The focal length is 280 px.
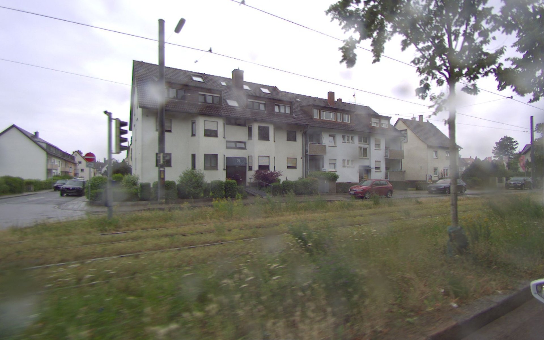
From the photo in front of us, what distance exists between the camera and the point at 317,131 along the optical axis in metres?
31.9

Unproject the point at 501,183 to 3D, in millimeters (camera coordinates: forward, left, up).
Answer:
(36961, -30169, -1398)

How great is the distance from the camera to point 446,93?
449 centimetres

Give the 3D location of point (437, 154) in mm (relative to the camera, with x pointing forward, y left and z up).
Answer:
(42920, -25078, 2556)

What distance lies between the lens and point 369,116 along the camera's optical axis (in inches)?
1416

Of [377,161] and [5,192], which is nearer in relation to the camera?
[5,192]

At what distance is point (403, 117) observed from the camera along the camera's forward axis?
149ft

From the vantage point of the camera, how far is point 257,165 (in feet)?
86.3

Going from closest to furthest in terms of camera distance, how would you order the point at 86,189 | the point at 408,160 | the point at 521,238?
the point at 521,238 → the point at 86,189 → the point at 408,160

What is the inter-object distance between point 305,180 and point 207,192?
27.6ft

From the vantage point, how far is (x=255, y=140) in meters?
26.2

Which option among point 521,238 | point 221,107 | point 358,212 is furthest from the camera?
point 221,107

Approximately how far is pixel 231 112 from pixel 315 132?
37.2 ft

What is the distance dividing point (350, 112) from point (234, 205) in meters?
26.3

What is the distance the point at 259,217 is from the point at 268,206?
8.60 feet

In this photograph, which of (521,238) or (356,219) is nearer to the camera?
(521,238)

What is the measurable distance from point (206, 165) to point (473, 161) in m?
37.7

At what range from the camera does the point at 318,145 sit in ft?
99.3

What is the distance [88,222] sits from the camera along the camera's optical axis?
8.64 meters

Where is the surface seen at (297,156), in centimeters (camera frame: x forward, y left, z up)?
(2959, -248, 156)

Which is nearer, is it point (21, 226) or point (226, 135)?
point (21, 226)

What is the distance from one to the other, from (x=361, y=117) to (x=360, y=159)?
5.65 meters

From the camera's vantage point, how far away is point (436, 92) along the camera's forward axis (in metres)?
4.85
